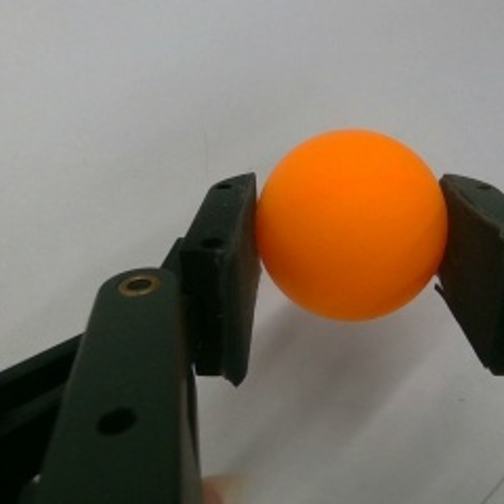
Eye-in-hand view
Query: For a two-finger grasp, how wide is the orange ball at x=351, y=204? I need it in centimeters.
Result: roughly 4.2 centimeters
